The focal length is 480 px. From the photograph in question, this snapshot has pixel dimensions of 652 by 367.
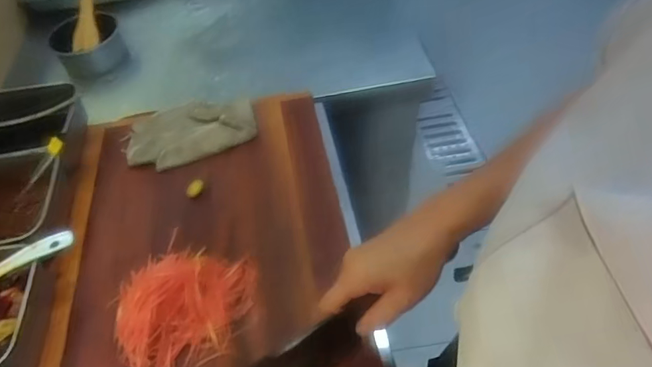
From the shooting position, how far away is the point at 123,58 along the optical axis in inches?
33.54

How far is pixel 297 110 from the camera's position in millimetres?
714

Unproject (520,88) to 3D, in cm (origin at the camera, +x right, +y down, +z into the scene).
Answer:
(45.9, -22.8, 118.1)

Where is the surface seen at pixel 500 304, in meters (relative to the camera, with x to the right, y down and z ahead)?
(0.082, 0.057, 0.238)

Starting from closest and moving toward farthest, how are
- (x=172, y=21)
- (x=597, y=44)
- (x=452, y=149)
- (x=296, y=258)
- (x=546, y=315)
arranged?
(x=546, y=315) → (x=296, y=258) → (x=172, y=21) → (x=452, y=149) → (x=597, y=44)

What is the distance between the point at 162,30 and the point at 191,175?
0.35m

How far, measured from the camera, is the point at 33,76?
2.564 ft

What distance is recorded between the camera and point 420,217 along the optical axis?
1.328ft

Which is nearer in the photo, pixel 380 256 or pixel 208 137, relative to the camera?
pixel 380 256

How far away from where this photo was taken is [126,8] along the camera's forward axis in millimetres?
850

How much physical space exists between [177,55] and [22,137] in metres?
0.34

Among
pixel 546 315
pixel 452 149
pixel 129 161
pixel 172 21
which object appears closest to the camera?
pixel 546 315

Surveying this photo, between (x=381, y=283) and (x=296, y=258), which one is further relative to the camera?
(x=296, y=258)

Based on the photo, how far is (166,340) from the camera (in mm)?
506

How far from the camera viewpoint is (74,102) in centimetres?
66.6

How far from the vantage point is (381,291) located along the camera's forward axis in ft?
1.34

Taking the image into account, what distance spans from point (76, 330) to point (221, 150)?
0.961ft

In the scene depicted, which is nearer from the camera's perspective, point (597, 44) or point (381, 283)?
point (381, 283)

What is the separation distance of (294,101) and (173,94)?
1.280ft

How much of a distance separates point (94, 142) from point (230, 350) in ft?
1.20

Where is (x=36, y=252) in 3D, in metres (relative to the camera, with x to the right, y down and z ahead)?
(-0.319, 0.076, 0.509)

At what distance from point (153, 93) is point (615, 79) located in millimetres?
889

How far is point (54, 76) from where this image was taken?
80.6 cm
